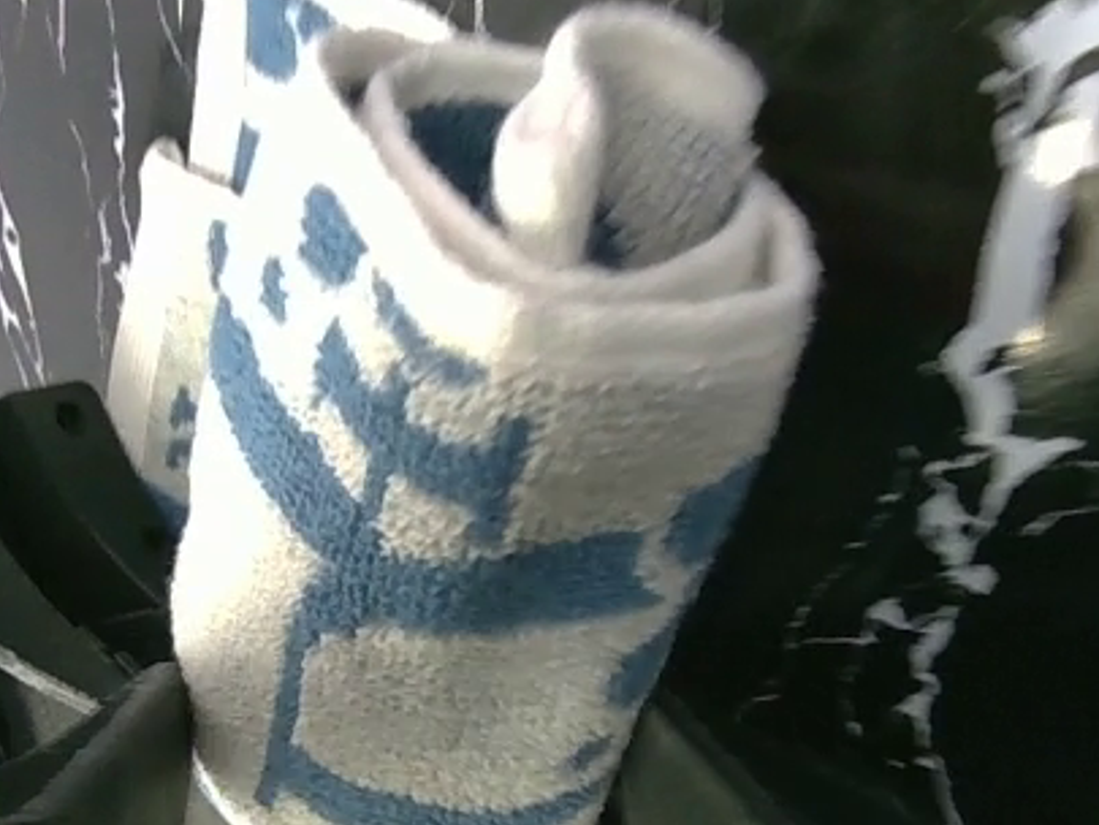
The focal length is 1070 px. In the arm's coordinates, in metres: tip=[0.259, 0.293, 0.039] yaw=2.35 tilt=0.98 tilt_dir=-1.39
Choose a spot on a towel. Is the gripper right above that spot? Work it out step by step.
Towel: pixel (508, 272)
Spot straight below the gripper: (543, 635)
Error right in the picture ≈ 0.040 m, after correcting for the viewing angle (in raw pixels, the point is left of the landing spot)
Error up in the picture ≈ 0.063 m
Picture right, in the arm's axes = (cos(yaw), sin(yaw)) = (cos(2.35), sin(2.35)) = (-0.703, 0.711)
Picture up, in the arm's axes = (-sin(yaw), cos(yaw)) = (-0.711, -0.703)
Move = error right · picture right + error up · picture up = 0.040 · (-0.703, 0.711) + 0.063 · (-0.711, -0.703) = (-0.073, -0.016) m
New position = tip + move = (0.259, 0.293) + (-0.073, -0.016) = (0.186, 0.277) m
Distance to move = √((-0.073)² + (-0.016)²) = 0.075 m
Lined up (within 0.02 m)? 0.075 ≥ 0.02, so no
